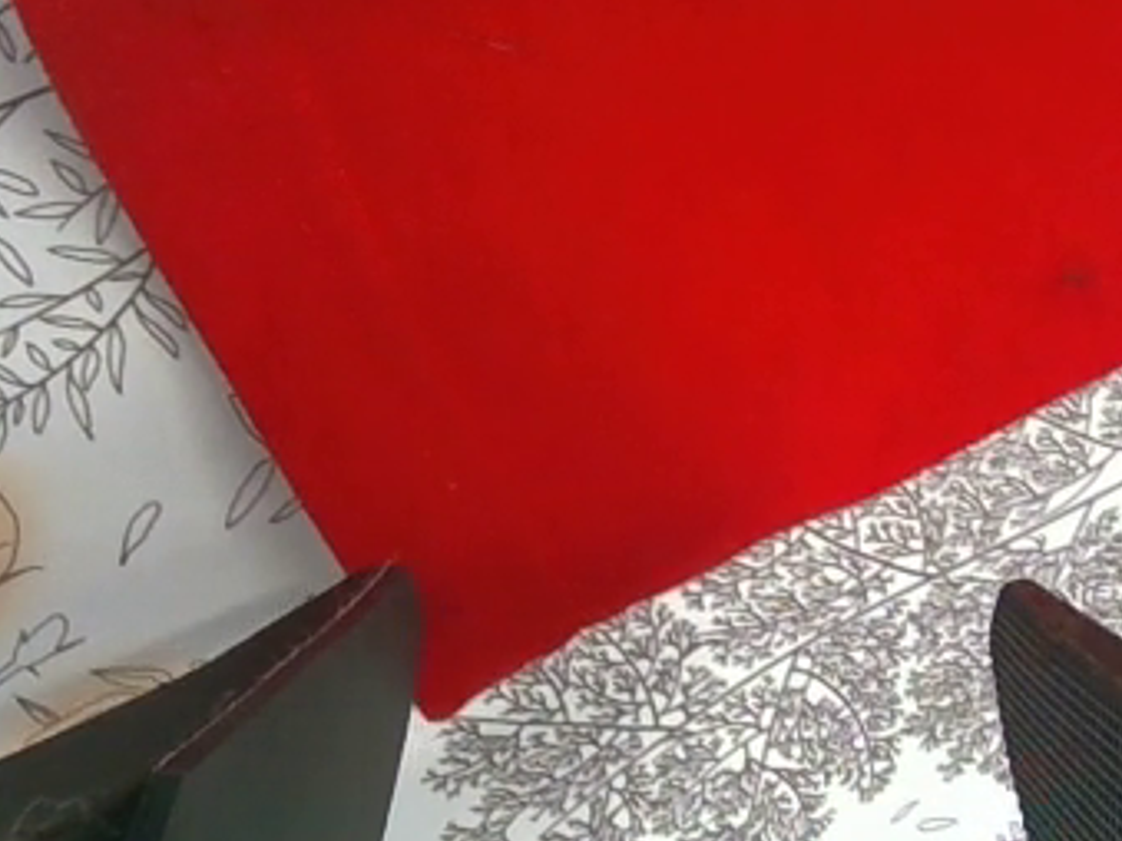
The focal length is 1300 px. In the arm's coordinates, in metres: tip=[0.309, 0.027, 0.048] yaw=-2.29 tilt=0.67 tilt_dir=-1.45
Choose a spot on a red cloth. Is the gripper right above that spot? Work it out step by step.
Red cloth: pixel (640, 144)
Spot straight below the gripper: (595, 506)
Gap right in the picture ≈ 0.008 m
Gap up in the picture ≈ 0.047 m
Picture right, in the arm's axes = (cos(yaw), sin(yaw)) = (cos(-2.29), sin(-2.29)) = (-0.659, -0.752)
Picture up, in the arm's axes = (-sin(yaw), cos(yaw)) = (0.752, -0.659)
Move = gap right × picture right + gap up × picture up = 0.008 × (-0.659, -0.752) + 0.047 × (0.752, -0.659) = (0.030, -0.037) m
Target = tip + move = (0.309, 0.027) + (0.030, -0.037) = (0.339, -0.010) m
Distance to move = √(0.030² + (-0.037)²) = 0.048 m
Lined up (within 0.02 m)? 0.048 ≥ 0.02, so no
